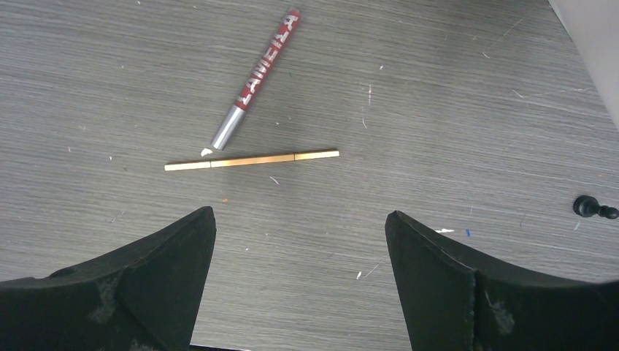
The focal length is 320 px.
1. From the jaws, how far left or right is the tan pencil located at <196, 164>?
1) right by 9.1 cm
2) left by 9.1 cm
2
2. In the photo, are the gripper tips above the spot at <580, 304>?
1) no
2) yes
2
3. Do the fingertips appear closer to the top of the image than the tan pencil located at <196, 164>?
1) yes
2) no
2
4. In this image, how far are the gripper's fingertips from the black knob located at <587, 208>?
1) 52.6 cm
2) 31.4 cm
2
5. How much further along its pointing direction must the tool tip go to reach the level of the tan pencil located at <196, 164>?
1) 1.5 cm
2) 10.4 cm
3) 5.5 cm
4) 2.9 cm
2
